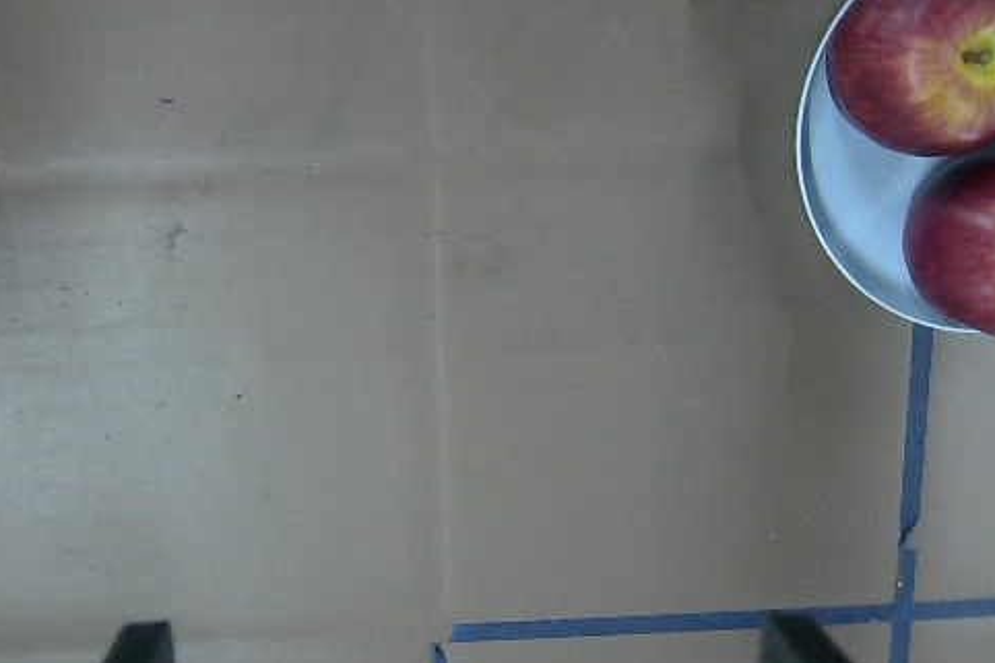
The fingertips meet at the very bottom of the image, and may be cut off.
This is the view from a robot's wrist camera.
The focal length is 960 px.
How far to the left or right of where the gripper is pointing is the darker red apple at (975, 228)? Use m.
0.227 m to the right, more or less.
in gripper frame, up/down to the darker red apple at (975, 228)? Use m.
You need 0.062 m up.
